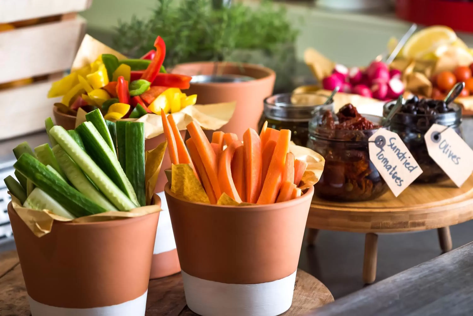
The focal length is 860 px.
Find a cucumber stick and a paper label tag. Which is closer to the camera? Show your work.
Cucumber stick: at (56, 186), depth: about 71.1 cm
Paper label tag: at (393, 160), depth: about 91.7 cm
Comparison: 71.1 < 91.7
Answer: cucumber stick
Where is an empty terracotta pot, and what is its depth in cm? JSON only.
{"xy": [232, 91], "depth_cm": 102.8}
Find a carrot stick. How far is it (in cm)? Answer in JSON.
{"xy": [205, 155], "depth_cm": 76.0}
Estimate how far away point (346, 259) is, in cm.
117.2
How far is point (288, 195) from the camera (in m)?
0.735
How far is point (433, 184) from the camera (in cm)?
98.3
